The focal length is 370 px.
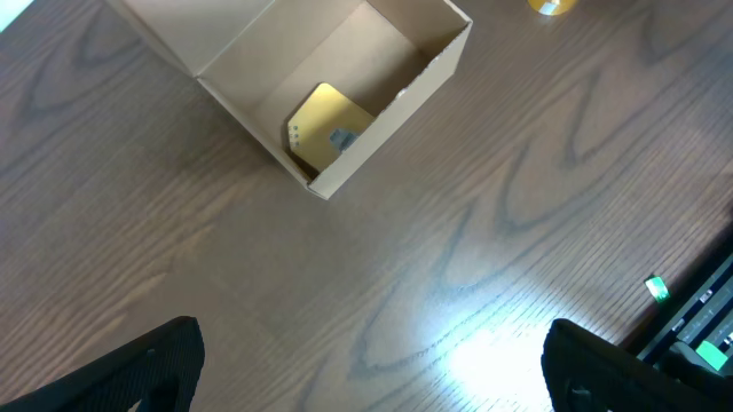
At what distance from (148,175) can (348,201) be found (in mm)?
225

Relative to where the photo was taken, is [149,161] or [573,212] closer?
[573,212]

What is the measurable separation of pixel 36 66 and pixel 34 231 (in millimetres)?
192

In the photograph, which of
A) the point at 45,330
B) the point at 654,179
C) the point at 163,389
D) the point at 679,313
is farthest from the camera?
the point at 45,330

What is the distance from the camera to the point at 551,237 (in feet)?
1.24

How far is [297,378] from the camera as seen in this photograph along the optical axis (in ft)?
1.25

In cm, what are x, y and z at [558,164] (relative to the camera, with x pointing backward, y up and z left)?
(-38.3, 4.4, -19.6)

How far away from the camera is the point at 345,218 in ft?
1.29

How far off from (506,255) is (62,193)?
0.49 m

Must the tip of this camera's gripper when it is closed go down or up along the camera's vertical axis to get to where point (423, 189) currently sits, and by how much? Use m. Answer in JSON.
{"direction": "up", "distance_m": 0.051}

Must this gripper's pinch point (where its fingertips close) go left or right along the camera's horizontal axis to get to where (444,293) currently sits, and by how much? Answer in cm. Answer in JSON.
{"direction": "right", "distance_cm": 7.8}

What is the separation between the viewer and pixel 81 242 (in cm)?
40.7

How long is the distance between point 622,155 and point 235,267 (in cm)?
42.0

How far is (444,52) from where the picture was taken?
308 mm

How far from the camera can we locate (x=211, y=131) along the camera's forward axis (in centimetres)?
40.9

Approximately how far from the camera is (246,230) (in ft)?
1.30

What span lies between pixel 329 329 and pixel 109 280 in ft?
0.81

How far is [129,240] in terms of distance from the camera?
40.3 cm

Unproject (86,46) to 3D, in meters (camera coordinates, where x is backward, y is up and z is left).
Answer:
(-0.427, 0.186, 0.328)

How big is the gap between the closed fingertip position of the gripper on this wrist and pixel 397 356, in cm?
30.7

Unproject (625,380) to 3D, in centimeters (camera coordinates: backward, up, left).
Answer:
(-6.5, -3.1, -4.6)

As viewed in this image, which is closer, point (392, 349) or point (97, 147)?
point (392, 349)

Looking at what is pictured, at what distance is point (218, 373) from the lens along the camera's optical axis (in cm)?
38.6

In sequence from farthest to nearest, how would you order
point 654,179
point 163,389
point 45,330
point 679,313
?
point 45,330, point 654,179, point 679,313, point 163,389

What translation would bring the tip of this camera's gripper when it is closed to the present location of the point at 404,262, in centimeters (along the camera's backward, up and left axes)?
(-28.9, -2.4, -3.8)

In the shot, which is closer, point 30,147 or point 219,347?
point 219,347

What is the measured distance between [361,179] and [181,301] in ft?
0.76
